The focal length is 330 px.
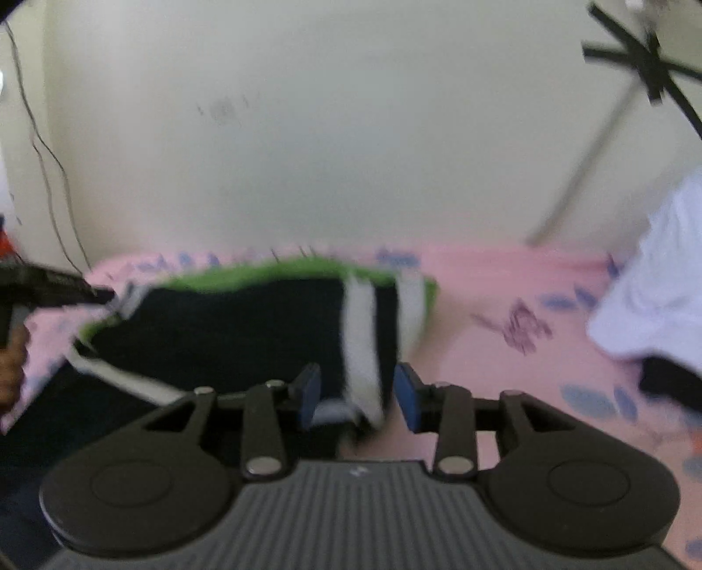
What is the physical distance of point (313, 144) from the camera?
35.2 centimetres

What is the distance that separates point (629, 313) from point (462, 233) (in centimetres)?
21.4

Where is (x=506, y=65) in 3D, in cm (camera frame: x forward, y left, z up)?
(22.0, -12.9, 20.7)

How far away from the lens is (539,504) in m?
0.042

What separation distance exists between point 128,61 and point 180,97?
154mm

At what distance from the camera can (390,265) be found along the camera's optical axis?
14.90 inches

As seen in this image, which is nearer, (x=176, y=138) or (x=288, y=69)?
(x=288, y=69)

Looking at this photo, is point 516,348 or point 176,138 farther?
point 176,138

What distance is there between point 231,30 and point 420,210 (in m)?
0.339

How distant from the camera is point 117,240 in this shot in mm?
535

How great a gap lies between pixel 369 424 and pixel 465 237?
248mm

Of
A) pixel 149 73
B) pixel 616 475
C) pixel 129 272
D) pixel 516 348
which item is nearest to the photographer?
pixel 616 475

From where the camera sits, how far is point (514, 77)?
0.225 m

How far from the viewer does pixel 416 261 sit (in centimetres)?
37.5

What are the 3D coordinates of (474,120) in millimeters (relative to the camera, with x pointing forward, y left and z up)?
(281, -111, 175)

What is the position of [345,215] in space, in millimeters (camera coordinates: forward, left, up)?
(396, 22, 98)

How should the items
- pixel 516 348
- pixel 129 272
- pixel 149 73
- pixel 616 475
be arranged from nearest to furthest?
pixel 616 475 → pixel 516 348 → pixel 149 73 → pixel 129 272

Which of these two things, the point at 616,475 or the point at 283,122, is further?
the point at 283,122

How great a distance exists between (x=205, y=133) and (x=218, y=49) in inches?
4.76

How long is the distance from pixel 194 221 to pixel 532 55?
1.630 ft

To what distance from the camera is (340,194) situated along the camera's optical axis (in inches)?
15.01

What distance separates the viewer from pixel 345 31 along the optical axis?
26.1 cm

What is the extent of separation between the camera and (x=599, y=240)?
0.949 ft
